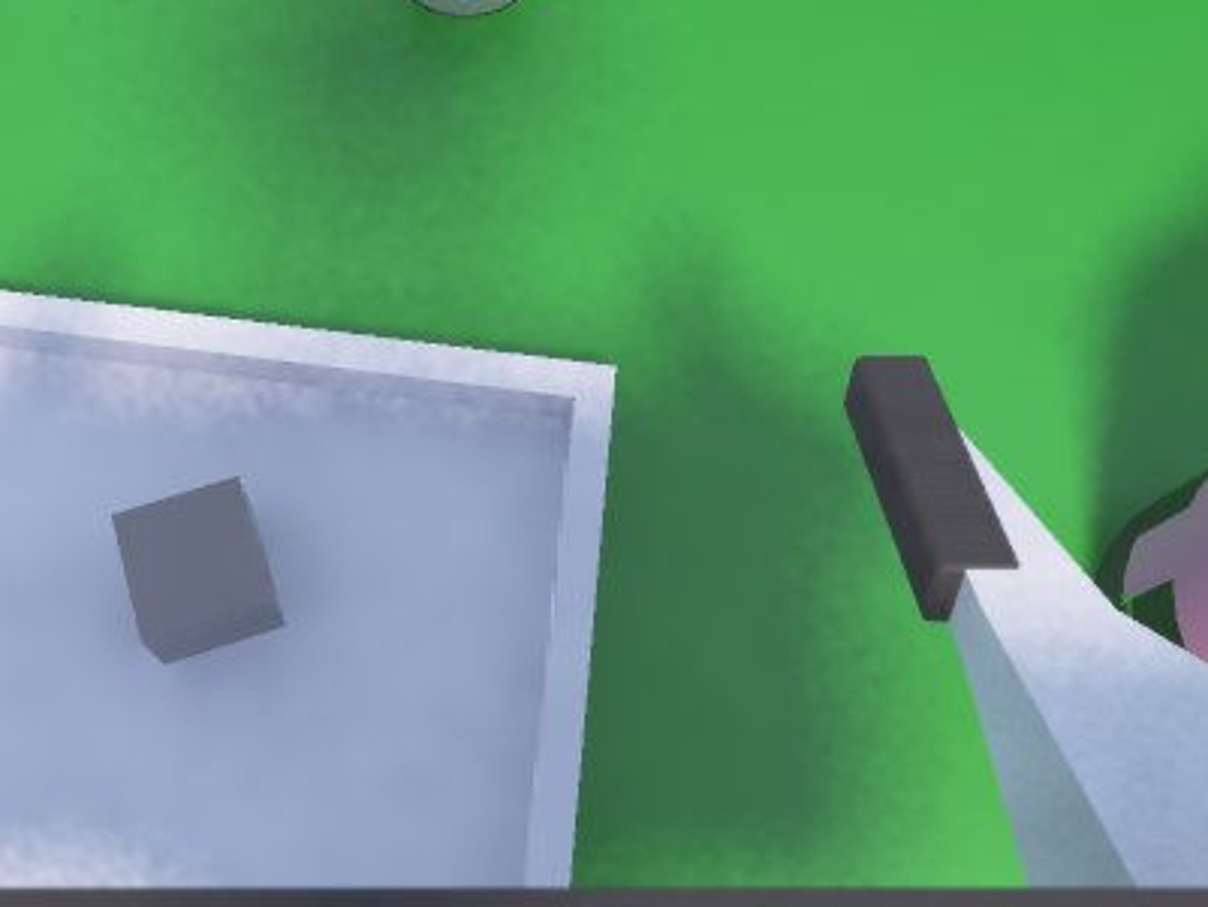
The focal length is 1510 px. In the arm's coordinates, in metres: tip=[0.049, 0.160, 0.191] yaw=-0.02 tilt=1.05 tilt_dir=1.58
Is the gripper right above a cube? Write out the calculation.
Cube: pixel (197, 571)
Spot straight below the gripper: (408, 623)
Gap right in the image ~ -0.034 m
Gap up in the image ~ 0.004 m
Image right, in the arm's axes = (cos(yaw), sin(yaw)) = (cos(-0.02), sin(-0.02)) = (1.000, -0.020)
Image up, in the arm's axes = (-sin(yaw), cos(yaw)) = (0.020, 1.000)
Move = gap right * image right + gap up * image up = -0.034 * (1.000, -0.020) + 0.004 * (0.020, 1.000) = (-0.034, 0.005) m
Goal = tip + move = (0.049, 0.160) + (-0.034, 0.005) = (0.015, 0.165) m
Distance to move = sqrt((-0.034)**2 + 0.005**2) = 0.034 m
Lined up (within 0.02 m)? 0.034 >= 0.02, so no
